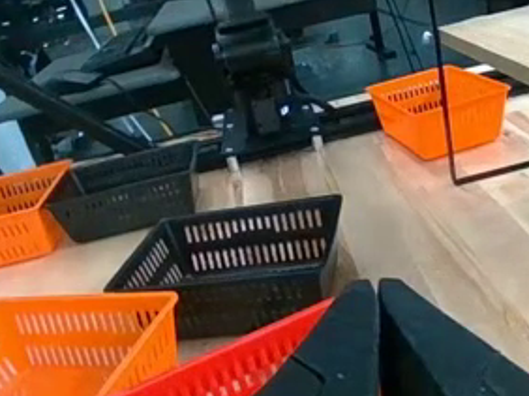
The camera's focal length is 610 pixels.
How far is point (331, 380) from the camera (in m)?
0.068
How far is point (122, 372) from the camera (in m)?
0.329
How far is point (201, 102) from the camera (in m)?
1.156
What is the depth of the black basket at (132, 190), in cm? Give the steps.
Actual span ≈ 15.3 cm
Edges: (54, 211), (194, 176)
Span in pixels = √((194 - 54)² + (211 - 176)²) = 144 px
Depth = focal length × actual span / span in pixels = 610 × 15.3 / 144 = 64.8 cm
